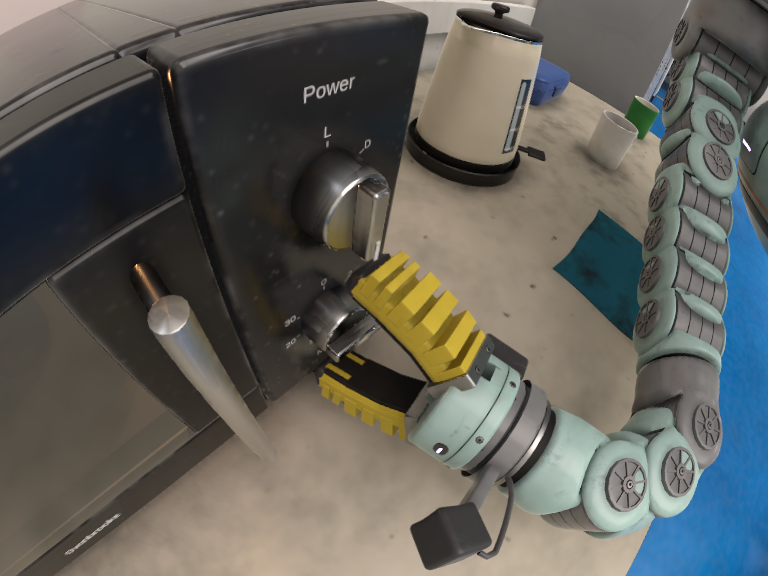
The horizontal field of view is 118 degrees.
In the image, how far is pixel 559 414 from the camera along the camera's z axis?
190 mm

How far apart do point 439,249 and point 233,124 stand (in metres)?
0.334

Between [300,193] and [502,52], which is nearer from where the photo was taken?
[300,193]

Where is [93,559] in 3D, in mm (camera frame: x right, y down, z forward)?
(-232, 217, 177)

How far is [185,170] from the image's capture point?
0.108 metres

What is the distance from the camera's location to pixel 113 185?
0.268 feet

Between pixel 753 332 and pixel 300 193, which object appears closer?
pixel 300 193

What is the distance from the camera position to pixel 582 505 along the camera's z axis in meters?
0.161

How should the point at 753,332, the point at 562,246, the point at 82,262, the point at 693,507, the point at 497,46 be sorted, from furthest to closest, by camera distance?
the point at 753,332 → the point at 693,507 → the point at 562,246 → the point at 497,46 → the point at 82,262

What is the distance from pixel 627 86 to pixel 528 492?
1248 mm

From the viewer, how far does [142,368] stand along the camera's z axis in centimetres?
13.4

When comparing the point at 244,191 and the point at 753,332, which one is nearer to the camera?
the point at 244,191

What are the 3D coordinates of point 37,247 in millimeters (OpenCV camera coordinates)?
(-94, -11, 70)

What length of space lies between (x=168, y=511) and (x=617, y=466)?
0.311 meters

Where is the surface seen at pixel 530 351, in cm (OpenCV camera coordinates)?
(14.7, 6.4, 35.2)

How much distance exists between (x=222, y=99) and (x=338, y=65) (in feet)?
0.150

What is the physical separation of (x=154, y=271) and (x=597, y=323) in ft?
1.408

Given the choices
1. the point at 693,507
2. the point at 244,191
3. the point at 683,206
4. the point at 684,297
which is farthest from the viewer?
the point at 693,507

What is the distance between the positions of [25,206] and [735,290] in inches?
123.94

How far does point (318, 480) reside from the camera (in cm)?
25.8

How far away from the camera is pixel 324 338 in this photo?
8.49 inches

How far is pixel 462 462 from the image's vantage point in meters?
0.182

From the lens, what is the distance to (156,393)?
0.498 feet
